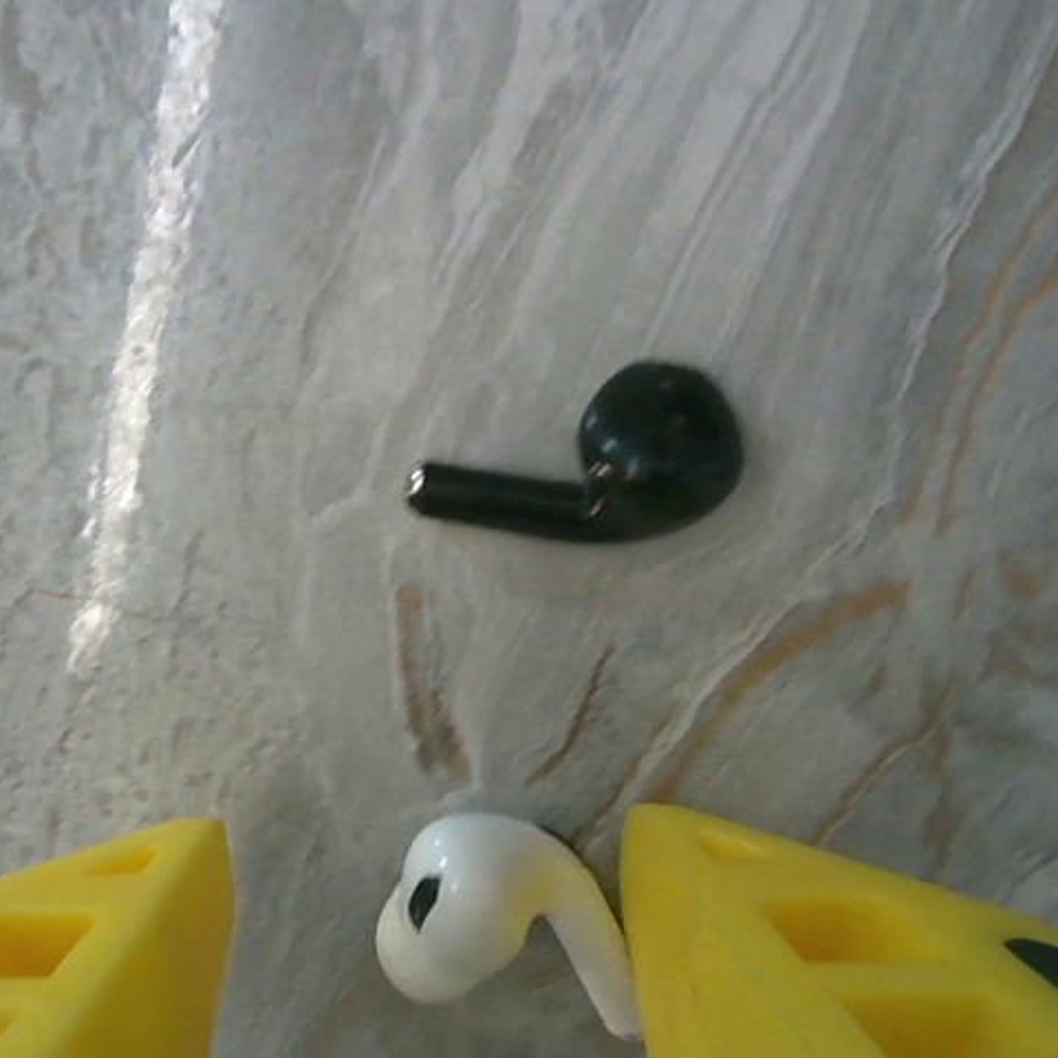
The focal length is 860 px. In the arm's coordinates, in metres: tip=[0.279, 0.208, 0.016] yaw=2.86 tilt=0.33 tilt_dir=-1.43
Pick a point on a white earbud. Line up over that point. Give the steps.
White earbud: pixel (470, 907)
Where the gripper would land: (424, 855)
Offset right in the image ≈ 0.005 m
Offset up in the image ≈ 0.000 m
Image right, in the arm's axes = (cos(yaw), sin(yaw)) = (cos(2.86), sin(2.86)) = (-0.961, 0.278)
Image up, in the arm's axes = (-sin(yaw), cos(yaw)) = (-0.278, -0.961)
Move = offset right × image right + offset up × image up = 0.005 × (-0.961, 0.278) + 0.000 × (-0.278, -0.961) = (-0.005, 0.001) m
Target = tip + move = (0.279, 0.208) + (-0.005, 0.001) = (0.274, 0.209) m
Distance to move = √((-0.005)² + 0.001²) = 0.005 m
Lined up to begin with (within 0.02 m)? 0.005 < 0.02, so yes
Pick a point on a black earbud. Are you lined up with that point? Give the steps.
Black earbud: pixel (613, 470)
Where the gripper would land: (424, 855)
Offset right in the image ≈ 0.019 m
Offset up in the image ≈ 0.042 m
Image right, in the arm's axes = (cos(yaw), sin(yaw)) = (cos(2.86), sin(2.86)) = (-0.961, 0.278)
Image up, in the arm's axes = (-sin(yaw), cos(yaw)) = (-0.278, -0.961)
Move = offset right × image right + offset up × image up = 0.019 × (-0.961, 0.278) + 0.042 × (-0.278, -0.961) = (-0.030, -0.035) m
Target = tip + move = (0.279, 0.208) + (-0.030, -0.035) = (0.249, 0.173) m
Distance to move = √((-0.030)² + (-0.035)²) = 0.046 m
Lined up (within 0.02 m)? 0.046 ≥ 0.02, so no
